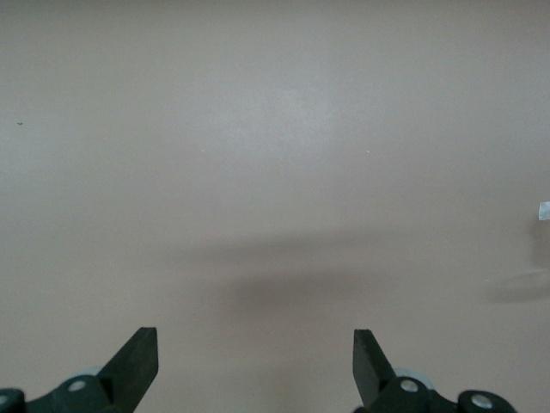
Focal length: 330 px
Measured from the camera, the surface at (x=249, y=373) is 61.1 centimeters away.
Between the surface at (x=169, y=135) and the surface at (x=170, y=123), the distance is 2.0 centimeters.
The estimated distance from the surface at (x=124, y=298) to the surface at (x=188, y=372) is 18.1 centimeters.
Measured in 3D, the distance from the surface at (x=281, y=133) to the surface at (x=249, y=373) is 43.6 centimeters.
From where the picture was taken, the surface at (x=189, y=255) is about 58.6 centimeters away.
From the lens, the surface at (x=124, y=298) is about 59.9 centimeters away.
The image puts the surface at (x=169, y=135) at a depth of 56.2 centimeters.
